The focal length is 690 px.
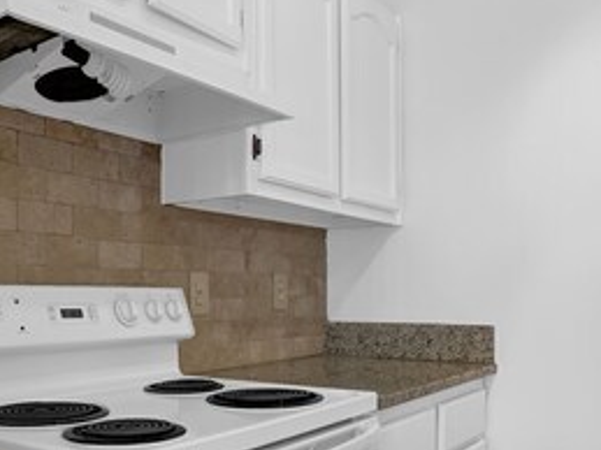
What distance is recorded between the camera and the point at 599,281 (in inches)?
88.0

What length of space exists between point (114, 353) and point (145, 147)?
24.1 inches

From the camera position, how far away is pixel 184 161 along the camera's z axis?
6.53 feet

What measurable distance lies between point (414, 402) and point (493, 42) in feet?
4.35

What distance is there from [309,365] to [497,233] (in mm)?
787

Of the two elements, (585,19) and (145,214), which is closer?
(145,214)

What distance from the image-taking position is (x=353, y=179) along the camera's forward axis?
2320 mm

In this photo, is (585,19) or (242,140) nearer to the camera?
(242,140)

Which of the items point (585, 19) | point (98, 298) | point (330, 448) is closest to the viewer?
point (330, 448)

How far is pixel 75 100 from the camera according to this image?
1.62m

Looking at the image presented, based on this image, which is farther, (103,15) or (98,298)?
(98,298)

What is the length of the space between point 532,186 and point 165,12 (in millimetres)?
1373

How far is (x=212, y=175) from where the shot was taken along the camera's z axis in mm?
1933

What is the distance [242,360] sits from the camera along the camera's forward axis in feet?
7.45

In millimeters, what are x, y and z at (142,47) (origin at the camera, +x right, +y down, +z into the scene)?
(-303, -330, 1348)

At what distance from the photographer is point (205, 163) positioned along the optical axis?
6.40 ft

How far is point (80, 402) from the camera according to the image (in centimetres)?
139

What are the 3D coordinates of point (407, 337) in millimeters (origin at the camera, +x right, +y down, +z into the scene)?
(389, 424, 2549)

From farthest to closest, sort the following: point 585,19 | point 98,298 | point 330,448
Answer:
point 585,19, point 98,298, point 330,448

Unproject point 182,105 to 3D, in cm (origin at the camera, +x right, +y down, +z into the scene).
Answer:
(-32, -31, 186)

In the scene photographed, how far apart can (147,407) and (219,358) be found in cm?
76

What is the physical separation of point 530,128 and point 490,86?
0.69 ft

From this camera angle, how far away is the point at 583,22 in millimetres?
2357
